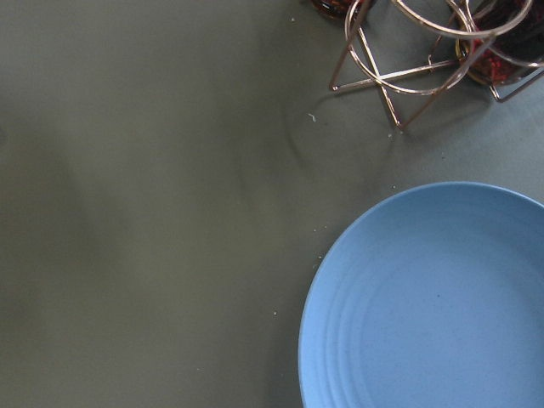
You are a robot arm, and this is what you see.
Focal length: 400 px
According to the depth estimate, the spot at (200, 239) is 27.3 cm from the camera.
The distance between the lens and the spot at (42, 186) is 27.1 cm.
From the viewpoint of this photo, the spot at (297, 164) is 29.2 cm away.
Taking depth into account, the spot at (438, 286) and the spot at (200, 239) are 17.1 cm apart.
